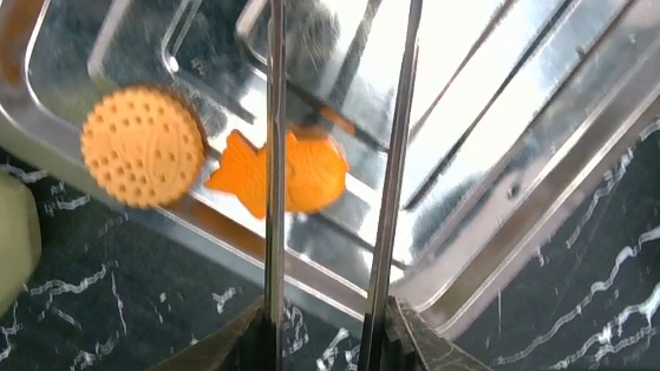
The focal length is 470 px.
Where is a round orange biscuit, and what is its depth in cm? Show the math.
Position in the image: (142, 140)
Endpoints: (102, 187), (184, 105)
Span in pixels = √((184 − 102)² + (187 − 105)²) = 116 px
Actual span ≈ 4.8 cm
Depth = focal length × actual span / span in pixels = 470 × 4.8 / 116 = 19.4 cm
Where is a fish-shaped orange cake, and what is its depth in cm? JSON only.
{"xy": [318, 169], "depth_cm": 19.9}
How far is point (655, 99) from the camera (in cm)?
21.1
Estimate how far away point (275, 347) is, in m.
0.134
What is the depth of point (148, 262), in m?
0.233
